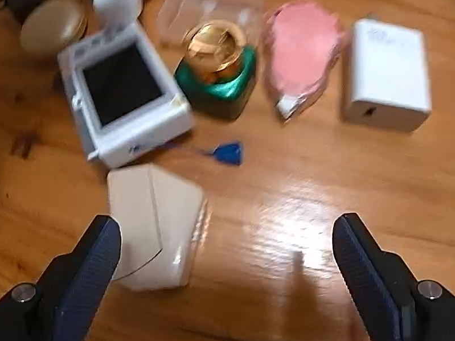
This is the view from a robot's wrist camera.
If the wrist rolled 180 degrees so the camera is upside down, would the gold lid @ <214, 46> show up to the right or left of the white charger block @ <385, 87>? right
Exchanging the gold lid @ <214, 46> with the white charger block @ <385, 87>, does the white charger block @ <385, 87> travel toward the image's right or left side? left
